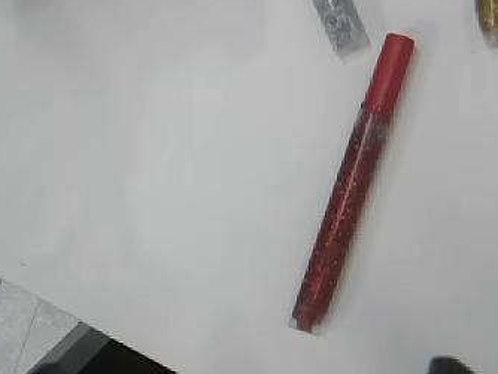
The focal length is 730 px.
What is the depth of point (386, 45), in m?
0.301
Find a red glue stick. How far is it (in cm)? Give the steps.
Location: (351, 182)
Endpoints: (304, 330), (403, 36)
Span in the image = √((403 - 304)² + (330 - 36)²) = 310 px
Real span ≈ 12.9 cm
Distance = focal length · real span / span in the image = 730 · 12.9 / 310 = 30.4 cm
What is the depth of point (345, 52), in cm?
31.8
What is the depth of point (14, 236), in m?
0.376
